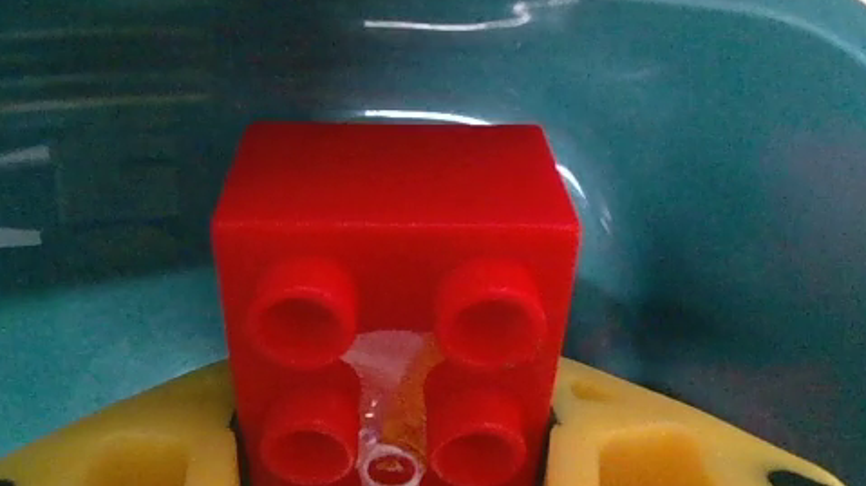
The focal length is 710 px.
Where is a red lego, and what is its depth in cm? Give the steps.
Location: (396, 304)
Endpoints: (228, 347), (561, 347)
Size in pixels = 561 - 228 = 333 px
Physical size ≈ 3.1 cm
Depth = focal length · physical size / size in pixels = 710 · 3.1 / 333 = 6.6 cm
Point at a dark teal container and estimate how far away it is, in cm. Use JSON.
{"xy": [9, 304], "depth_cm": 10.5}
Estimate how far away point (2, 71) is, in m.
0.102
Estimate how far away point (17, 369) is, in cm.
10.6
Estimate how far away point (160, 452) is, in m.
0.070
